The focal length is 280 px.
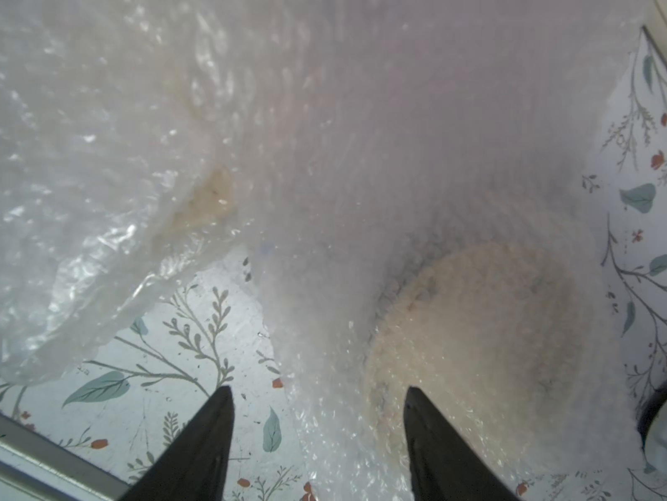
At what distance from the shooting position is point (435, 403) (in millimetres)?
206

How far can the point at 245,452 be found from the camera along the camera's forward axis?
7.10 inches

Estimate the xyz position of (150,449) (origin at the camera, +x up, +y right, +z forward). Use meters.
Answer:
(-0.111, -0.110, 0.164)

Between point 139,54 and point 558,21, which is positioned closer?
point 139,54

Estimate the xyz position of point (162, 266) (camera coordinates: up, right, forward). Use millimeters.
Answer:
(-6, -66, 105)

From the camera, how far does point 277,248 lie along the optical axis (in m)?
0.156

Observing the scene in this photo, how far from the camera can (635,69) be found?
18.6 centimetres

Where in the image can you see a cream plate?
[477,330]

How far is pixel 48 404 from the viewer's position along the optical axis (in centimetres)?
14.4

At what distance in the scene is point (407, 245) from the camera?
0.571ft

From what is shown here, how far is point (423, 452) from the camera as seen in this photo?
0.082m

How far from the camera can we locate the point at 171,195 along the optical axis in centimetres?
9.2

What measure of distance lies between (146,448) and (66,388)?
0.055 m

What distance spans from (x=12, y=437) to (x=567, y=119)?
0.365 metres

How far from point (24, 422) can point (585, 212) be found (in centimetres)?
36.3

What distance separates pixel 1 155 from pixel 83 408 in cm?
13.5

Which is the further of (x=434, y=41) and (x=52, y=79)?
(x=434, y=41)

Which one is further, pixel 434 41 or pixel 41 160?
pixel 434 41
